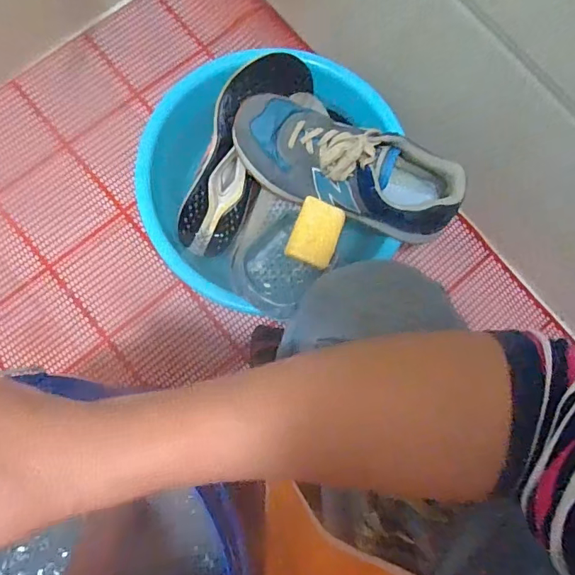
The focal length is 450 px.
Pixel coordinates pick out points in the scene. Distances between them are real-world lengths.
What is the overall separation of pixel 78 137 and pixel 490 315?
2.345 ft

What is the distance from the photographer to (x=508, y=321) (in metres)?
0.72

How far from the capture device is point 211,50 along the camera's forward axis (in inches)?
29.14

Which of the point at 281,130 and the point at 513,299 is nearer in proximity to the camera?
the point at 281,130

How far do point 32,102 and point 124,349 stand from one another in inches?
16.42

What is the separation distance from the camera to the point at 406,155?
0.49 m

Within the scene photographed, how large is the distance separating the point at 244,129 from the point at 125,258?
0.30m

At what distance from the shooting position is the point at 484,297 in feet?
2.39

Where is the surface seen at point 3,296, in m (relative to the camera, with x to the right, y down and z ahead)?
(-0.421, 0.013, 0.671)

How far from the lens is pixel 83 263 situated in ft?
2.24

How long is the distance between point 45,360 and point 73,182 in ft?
0.90

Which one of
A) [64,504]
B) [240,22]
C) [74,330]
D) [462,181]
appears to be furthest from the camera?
[240,22]

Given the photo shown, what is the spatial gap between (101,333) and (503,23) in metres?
0.63

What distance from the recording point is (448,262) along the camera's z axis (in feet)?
2.38

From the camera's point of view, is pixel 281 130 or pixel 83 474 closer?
pixel 83 474

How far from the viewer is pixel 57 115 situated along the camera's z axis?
71.5 centimetres

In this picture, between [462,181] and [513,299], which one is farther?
[513,299]

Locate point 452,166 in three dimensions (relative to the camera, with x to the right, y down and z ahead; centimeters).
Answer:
(17.2, -12.6, 47.2)

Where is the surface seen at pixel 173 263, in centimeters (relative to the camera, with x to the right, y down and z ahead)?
(-13.6, -2.9, 54.0)

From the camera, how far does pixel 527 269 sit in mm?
735

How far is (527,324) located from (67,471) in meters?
0.73

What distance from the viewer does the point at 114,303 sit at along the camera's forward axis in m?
0.68

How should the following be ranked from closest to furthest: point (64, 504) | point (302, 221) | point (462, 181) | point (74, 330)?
1. point (64, 504)
2. point (462, 181)
3. point (302, 221)
4. point (74, 330)
